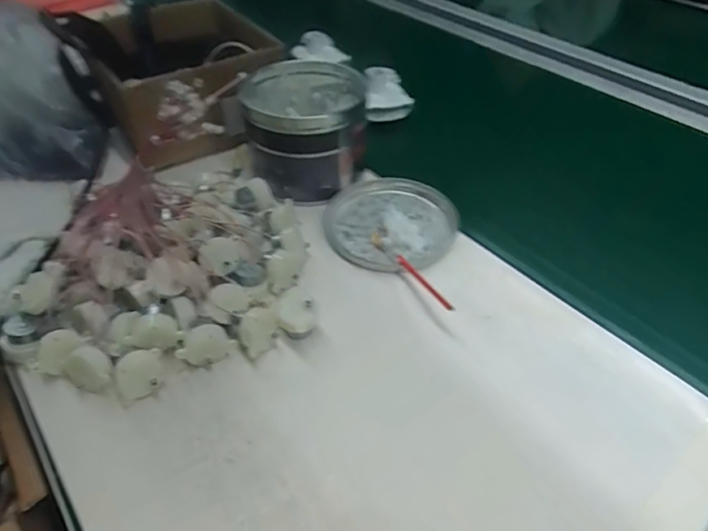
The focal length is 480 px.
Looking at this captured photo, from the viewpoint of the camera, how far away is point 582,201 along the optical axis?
811 mm

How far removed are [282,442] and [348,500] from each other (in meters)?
0.059

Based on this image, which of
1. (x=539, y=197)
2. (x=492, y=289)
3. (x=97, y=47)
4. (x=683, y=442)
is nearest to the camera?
(x=683, y=442)

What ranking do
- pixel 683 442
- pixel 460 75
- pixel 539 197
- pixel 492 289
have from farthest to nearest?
pixel 539 197
pixel 460 75
pixel 492 289
pixel 683 442

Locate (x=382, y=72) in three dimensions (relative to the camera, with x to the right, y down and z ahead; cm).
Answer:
(3.8, -25.4, 63.4)

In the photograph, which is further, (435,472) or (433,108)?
(433,108)

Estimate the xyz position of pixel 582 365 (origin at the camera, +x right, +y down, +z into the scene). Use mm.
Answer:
(177, 77, 372)

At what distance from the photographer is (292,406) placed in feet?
1.141

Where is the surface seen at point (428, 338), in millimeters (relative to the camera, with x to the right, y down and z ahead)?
(59, 58, 385)

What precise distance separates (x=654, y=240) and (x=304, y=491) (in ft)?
2.521

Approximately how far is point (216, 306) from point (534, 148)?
0.603 meters

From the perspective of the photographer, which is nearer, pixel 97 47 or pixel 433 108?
pixel 97 47

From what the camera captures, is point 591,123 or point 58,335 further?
point 591,123

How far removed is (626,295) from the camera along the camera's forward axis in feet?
2.846

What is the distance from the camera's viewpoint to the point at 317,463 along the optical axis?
1.054ft

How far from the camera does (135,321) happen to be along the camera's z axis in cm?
35.1

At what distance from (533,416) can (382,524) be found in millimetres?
132

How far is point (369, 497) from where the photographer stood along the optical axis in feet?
1.008

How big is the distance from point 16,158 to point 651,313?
38.56 inches

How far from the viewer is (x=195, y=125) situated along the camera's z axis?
31.3 centimetres

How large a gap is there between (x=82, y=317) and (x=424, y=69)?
0.532m

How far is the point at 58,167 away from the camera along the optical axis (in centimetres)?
51.6

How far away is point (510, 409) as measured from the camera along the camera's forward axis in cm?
34.8
